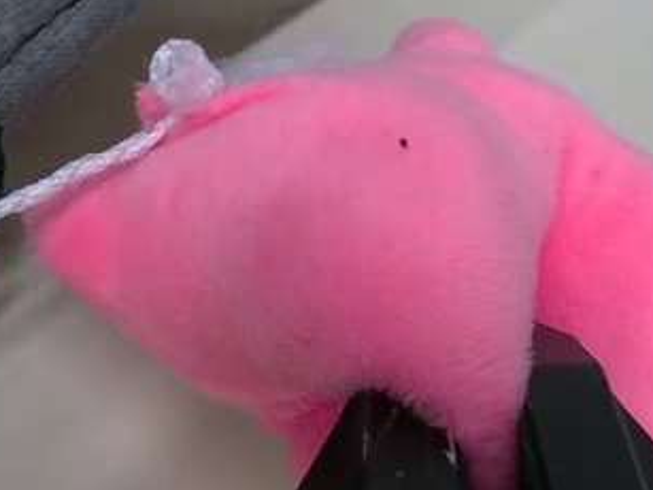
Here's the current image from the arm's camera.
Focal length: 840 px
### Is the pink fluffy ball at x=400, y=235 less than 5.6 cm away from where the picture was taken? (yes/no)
no

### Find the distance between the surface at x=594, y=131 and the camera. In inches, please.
about 4.3 in

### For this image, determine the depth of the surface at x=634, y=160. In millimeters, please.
about 108 mm

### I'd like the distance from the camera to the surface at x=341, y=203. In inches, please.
about 3.0 in

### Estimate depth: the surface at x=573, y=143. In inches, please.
about 4.2 in

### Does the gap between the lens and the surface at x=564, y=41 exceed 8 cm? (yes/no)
yes

